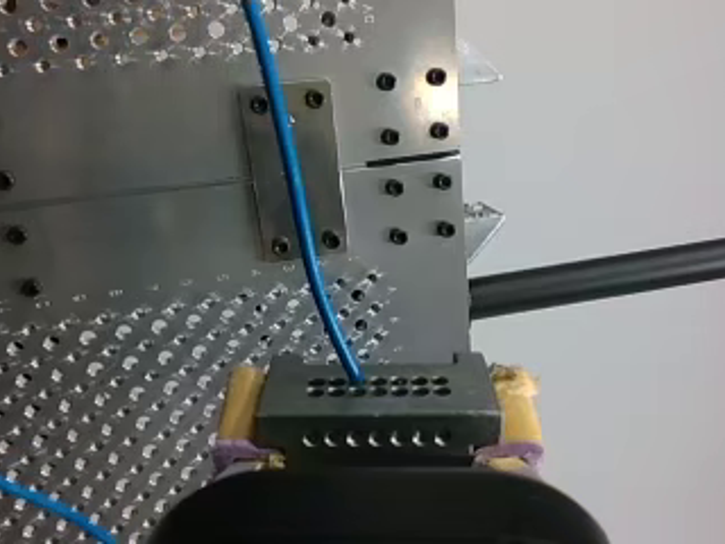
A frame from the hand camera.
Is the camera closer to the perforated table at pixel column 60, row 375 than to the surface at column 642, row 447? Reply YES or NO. YES.
